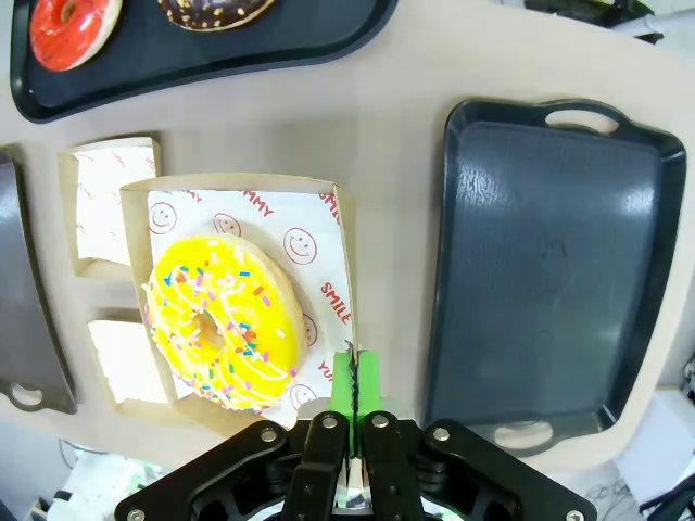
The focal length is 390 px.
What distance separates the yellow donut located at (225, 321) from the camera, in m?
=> Roughly 0.154 metres.
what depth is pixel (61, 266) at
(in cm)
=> Roughly 39.4 centimetres.
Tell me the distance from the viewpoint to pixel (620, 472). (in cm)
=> Roughly 147.7 centimetres.
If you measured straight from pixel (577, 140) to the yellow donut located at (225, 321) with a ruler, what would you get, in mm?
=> Roughly 358 millimetres.
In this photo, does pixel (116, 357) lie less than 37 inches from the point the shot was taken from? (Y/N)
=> Y.
